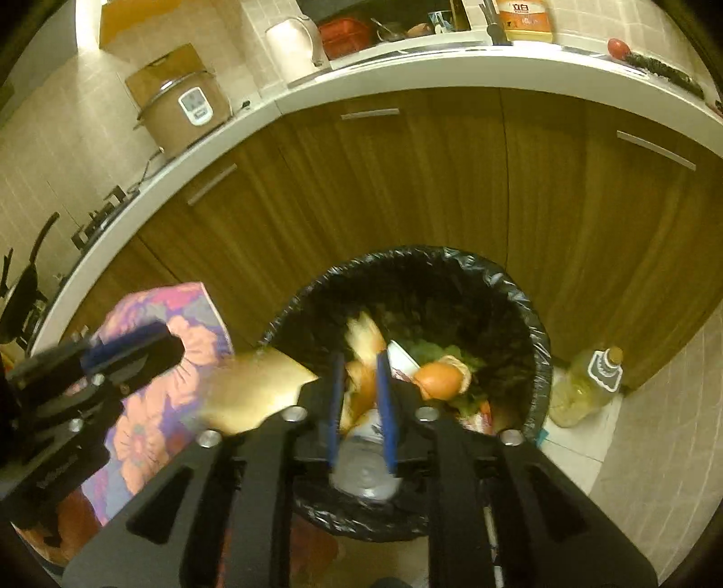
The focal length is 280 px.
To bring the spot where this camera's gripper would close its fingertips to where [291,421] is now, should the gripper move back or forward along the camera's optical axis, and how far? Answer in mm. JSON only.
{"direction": "back", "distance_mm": 54}

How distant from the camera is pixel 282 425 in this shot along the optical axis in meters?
0.074

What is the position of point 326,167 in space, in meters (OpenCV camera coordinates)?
(-0.089, -0.333, 0.675)

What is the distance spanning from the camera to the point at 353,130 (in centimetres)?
51.9

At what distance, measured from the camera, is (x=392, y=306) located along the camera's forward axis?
1.076 ft

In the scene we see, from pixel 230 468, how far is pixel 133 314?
388mm

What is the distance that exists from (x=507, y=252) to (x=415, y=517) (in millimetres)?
527

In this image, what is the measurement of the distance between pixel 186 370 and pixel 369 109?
51.2 centimetres

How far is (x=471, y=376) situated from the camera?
11.74 inches

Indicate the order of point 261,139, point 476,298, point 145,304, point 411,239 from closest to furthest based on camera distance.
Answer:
point 476,298 → point 145,304 → point 261,139 → point 411,239

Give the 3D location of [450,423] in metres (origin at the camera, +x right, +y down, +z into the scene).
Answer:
(0.027, 0.039, 0.074)

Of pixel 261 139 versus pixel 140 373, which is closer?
pixel 140 373

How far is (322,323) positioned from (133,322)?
0.280 meters

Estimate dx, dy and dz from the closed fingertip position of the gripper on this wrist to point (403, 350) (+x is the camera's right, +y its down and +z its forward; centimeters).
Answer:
(5.2, 3.5, 21.5)

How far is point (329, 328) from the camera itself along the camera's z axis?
322mm

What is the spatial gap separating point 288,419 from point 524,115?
1.447ft

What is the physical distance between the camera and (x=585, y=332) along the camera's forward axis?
502 millimetres

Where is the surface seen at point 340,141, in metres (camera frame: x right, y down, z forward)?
(-0.048, -0.348, 0.568)

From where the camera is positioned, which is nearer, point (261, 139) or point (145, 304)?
point (145, 304)

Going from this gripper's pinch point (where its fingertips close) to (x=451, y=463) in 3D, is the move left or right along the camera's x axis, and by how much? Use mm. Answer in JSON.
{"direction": "right", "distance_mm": 22}

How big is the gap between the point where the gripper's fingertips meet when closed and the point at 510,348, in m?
0.164

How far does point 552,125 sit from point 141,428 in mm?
604

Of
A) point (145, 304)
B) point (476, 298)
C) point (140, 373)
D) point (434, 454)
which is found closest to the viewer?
point (434, 454)

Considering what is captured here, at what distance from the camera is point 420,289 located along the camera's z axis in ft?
0.978

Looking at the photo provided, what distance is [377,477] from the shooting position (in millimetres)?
197

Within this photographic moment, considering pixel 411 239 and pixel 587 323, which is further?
pixel 411 239

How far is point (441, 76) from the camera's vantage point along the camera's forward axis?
0.991ft
